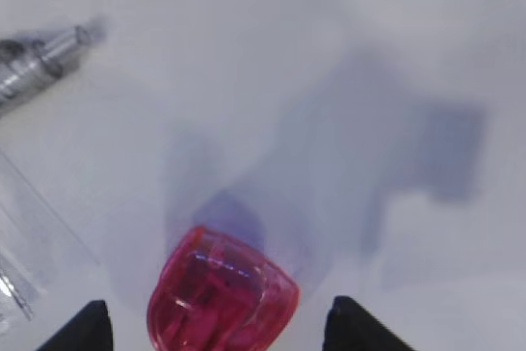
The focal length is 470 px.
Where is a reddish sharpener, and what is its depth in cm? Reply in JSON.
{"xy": [223, 301], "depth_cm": 13.2}
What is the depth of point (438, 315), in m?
0.143
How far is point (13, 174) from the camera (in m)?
0.139
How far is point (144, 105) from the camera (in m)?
0.129
